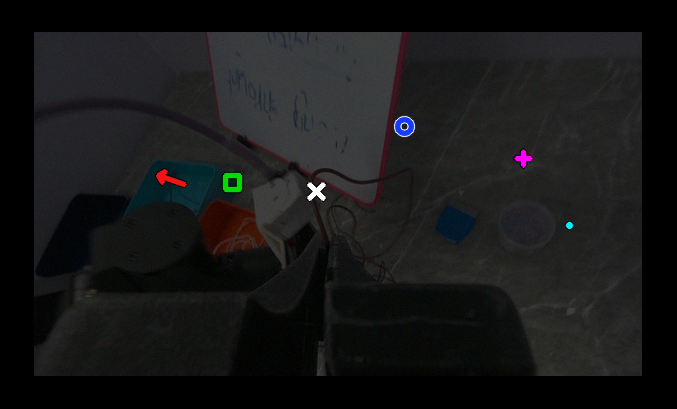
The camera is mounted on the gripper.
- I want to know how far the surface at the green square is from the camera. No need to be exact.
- Approximately 0.60 m.
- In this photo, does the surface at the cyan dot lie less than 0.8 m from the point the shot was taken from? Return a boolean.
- True
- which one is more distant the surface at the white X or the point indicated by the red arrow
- The point indicated by the red arrow.
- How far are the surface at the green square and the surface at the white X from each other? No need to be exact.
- Approximately 0.18 m.
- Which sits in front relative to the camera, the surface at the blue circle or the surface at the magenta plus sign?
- The surface at the magenta plus sign.
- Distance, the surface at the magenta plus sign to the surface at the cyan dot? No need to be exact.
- Approximately 0.11 m.
